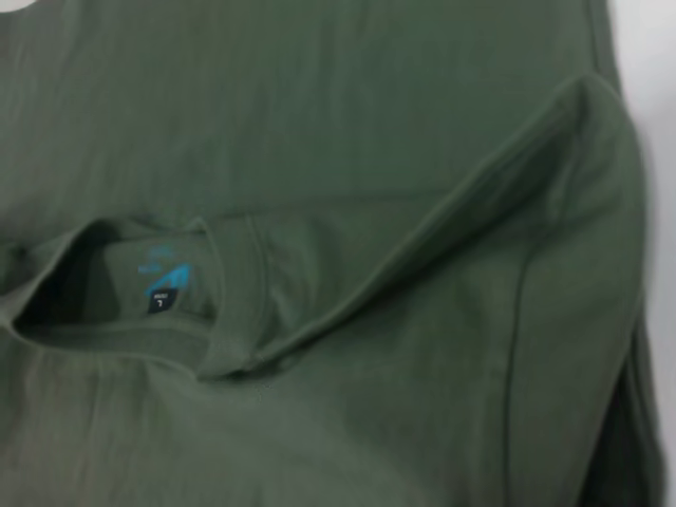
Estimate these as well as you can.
farther from viewpoint the spot at pixel x=275, y=184 vs the spot at pixel x=180, y=57:
the spot at pixel x=180, y=57
the spot at pixel x=249, y=69/the spot at pixel x=95, y=161 farther from lens:
the spot at pixel x=95, y=161
the spot at pixel x=114, y=121 camera range:
442 mm
less depth (the spot at pixel x=58, y=212 vs the spot at pixel x=254, y=379):
the spot at pixel x=254, y=379
distance from the spot at pixel x=180, y=57 to the spot at pixel x=114, y=121:
66 mm
the spot at pixel x=95, y=161 / the spot at pixel x=58, y=212 distance:
44 mm
